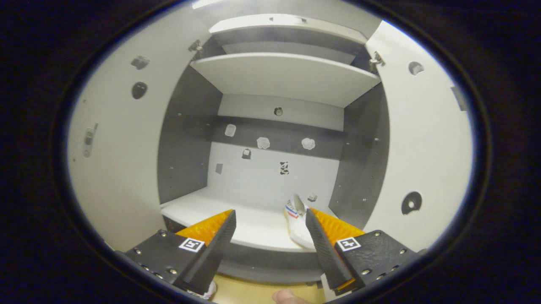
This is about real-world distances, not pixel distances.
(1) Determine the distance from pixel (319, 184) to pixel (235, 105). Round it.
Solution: 19 inches
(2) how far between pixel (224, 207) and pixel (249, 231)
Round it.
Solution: 6 inches
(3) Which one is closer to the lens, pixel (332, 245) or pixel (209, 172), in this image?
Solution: pixel (332, 245)
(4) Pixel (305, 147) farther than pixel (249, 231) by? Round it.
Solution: 9 inches
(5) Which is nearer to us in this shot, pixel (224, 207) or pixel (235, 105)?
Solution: pixel (224, 207)
